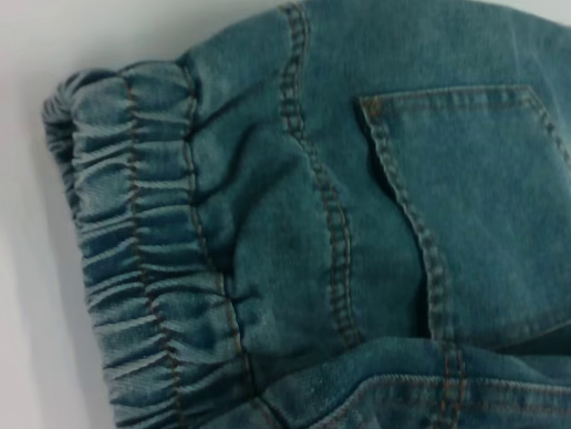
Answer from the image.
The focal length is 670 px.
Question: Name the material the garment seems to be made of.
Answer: Blue denim

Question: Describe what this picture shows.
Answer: A pair of blue jeans with a gathered elastic waistband and a stitched pocket lies sideways against a plain pale background.

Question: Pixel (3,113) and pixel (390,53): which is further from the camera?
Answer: pixel (390,53)

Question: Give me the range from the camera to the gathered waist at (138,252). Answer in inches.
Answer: 7.8

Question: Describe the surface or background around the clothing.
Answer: It is a plain, whitish-grey surface.

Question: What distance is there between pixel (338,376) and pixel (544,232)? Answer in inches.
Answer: 5.4

